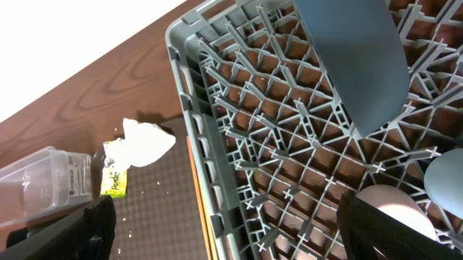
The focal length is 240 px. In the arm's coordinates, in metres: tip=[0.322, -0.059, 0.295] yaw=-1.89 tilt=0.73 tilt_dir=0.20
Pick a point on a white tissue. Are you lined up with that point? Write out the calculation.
White tissue: at (148, 143)
Going straight down, the gripper lands at: (308, 185)
Error right in the image ~ -0.303 m
Error up in the image ~ 0.078 m
Image right, in the arm's axes = (cos(yaw), sin(yaw)) = (cos(-1.89), sin(-1.89)) = (-0.314, -0.949)
Image up, in the arm's axes = (-sin(yaw), cos(yaw)) = (0.949, -0.314)
Move = error right * image right + error up * image up = -0.303 * (-0.314, -0.949) + 0.078 * (0.949, -0.314) = (0.169, 0.263) m
Goal = tip + move = (0.322, -0.059) + (0.169, 0.263) = (0.491, 0.204) m
Length of the move = sqrt(0.169**2 + 0.263**2) = 0.313 m
Lined up (within 0.02 m)? 0.313 >= 0.02, so no
